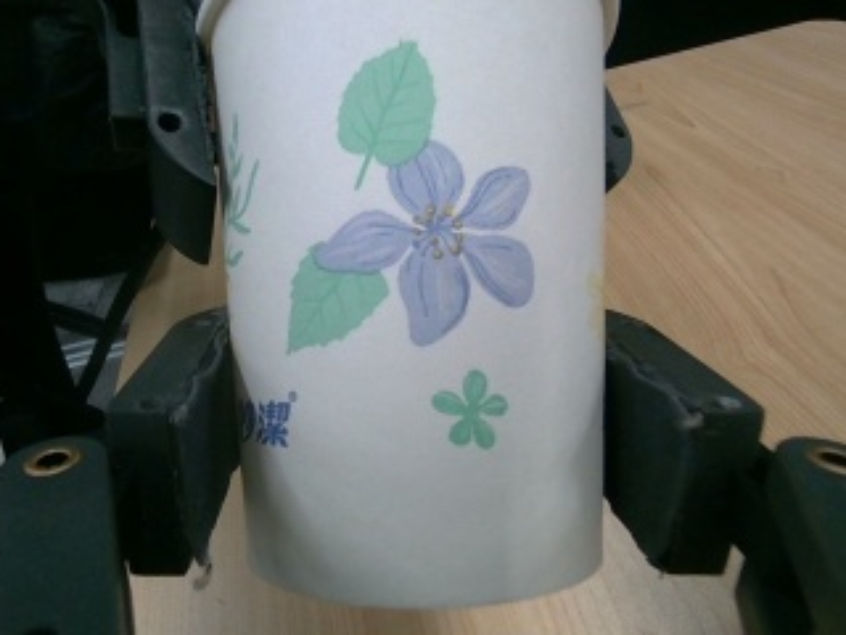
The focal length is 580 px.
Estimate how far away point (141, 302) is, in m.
0.373
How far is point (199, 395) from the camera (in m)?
0.071
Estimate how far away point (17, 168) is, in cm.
30.2
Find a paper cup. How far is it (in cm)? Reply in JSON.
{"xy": [411, 112], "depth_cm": 6.5}
